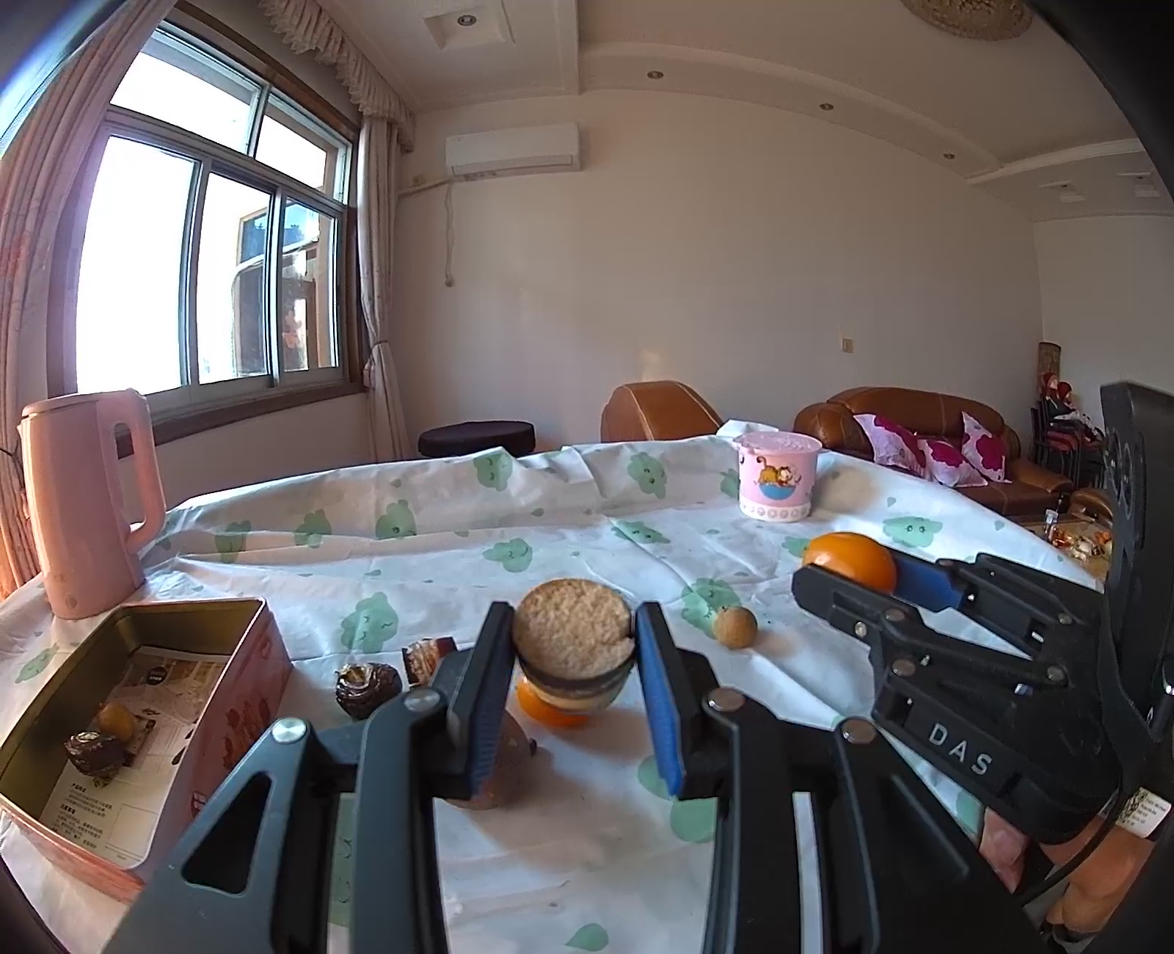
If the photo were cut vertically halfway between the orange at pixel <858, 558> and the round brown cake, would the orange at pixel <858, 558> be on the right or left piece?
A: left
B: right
B
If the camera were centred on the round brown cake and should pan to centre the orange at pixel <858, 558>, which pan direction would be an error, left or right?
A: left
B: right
A
